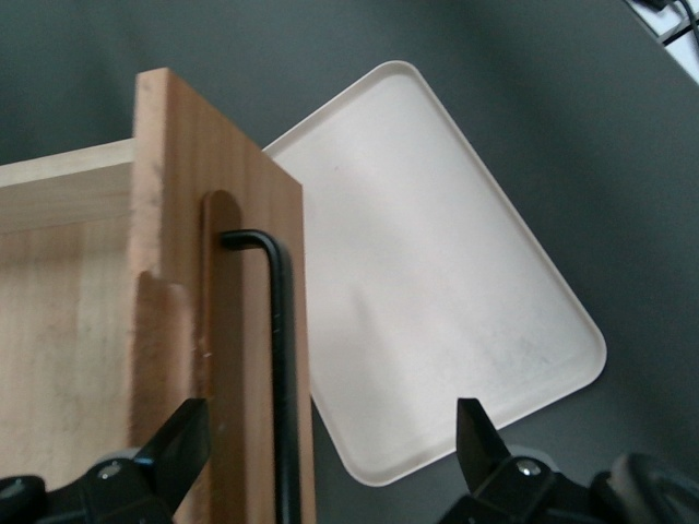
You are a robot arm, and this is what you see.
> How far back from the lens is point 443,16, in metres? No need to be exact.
It's 0.46 m away.
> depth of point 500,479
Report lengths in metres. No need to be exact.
I'd say 0.09 m.
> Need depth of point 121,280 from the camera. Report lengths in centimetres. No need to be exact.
It's 26 cm away.
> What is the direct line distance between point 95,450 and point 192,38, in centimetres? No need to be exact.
Roughly 53 cm in a straight line.
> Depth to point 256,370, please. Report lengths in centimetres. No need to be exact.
About 20 cm from the camera.
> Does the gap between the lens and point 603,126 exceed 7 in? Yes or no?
yes
